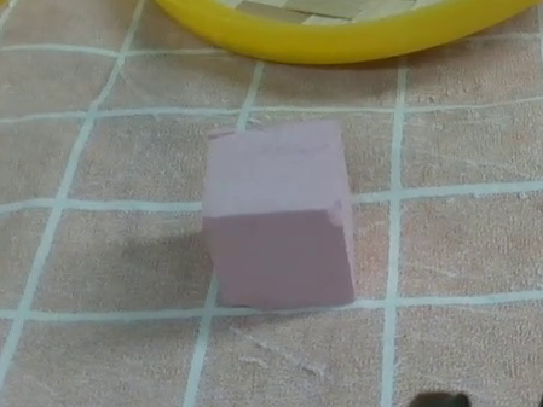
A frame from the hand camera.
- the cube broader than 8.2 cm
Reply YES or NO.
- NO
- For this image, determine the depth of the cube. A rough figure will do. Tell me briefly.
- 25 cm or so.
